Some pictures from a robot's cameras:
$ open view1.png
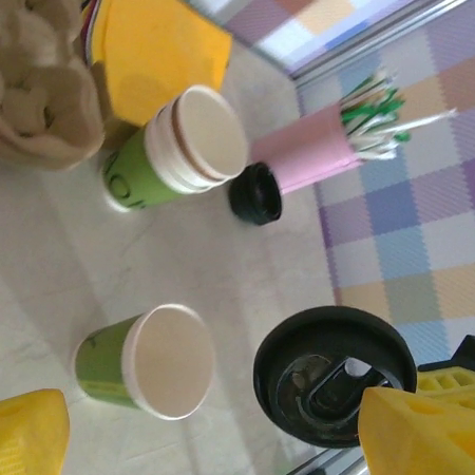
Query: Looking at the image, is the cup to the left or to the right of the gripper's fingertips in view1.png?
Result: left
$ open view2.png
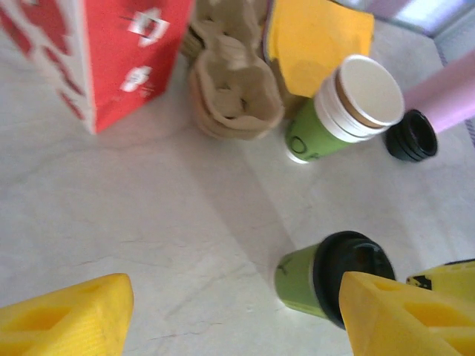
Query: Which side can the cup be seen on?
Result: right
